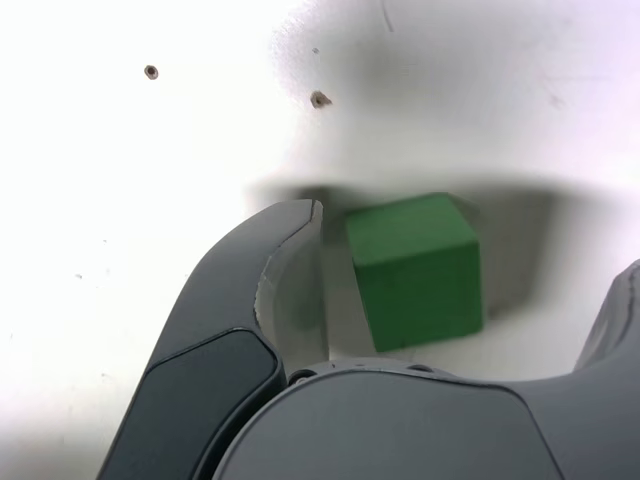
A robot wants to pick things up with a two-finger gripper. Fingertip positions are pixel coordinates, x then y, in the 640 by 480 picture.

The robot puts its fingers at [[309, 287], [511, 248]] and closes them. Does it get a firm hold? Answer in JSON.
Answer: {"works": true}

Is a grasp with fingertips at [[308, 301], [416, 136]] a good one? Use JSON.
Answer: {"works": false, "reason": "slips"}

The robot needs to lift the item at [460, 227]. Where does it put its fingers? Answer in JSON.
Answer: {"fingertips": [[329, 274], [487, 240]]}

